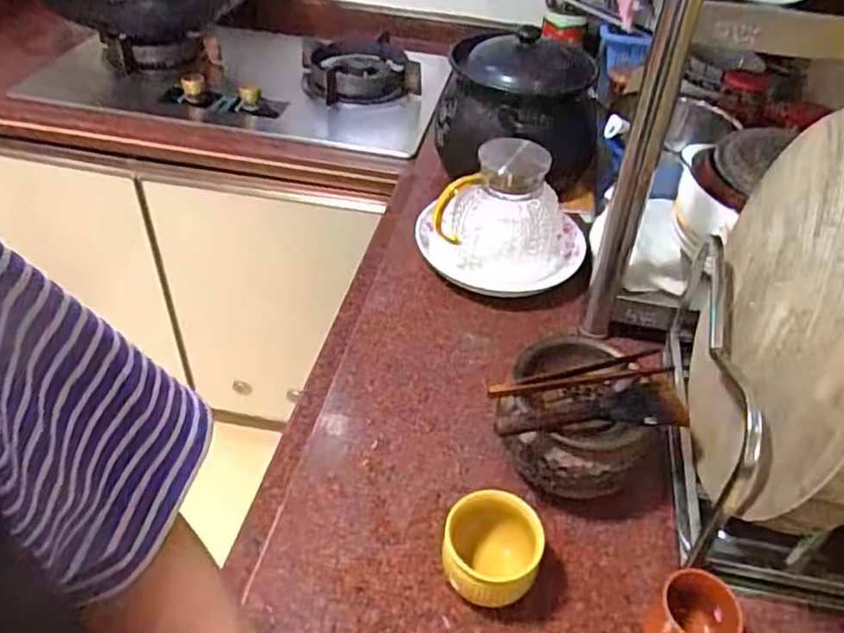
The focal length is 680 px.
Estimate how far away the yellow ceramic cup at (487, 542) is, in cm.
57.4
